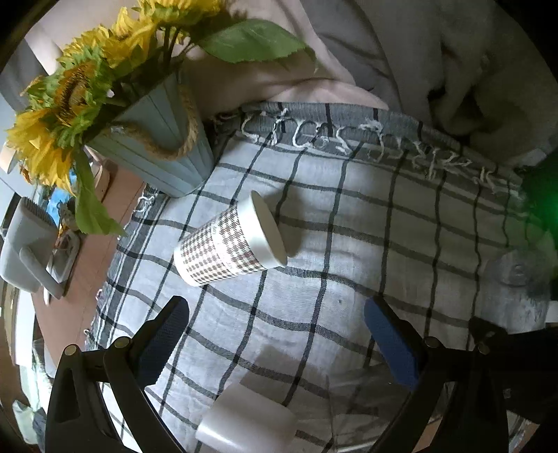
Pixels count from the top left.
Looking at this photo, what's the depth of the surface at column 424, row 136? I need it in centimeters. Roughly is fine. Somewhere near 20 centimeters.
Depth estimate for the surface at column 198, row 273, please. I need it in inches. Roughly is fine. Somewhere near 7 inches.
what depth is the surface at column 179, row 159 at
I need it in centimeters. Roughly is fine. The depth is 23 centimeters.
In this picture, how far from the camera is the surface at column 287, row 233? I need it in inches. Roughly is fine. That's 9 inches.
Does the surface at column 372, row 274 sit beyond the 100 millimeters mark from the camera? yes
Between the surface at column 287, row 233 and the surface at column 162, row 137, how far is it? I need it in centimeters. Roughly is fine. Estimated: 17 centimeters.
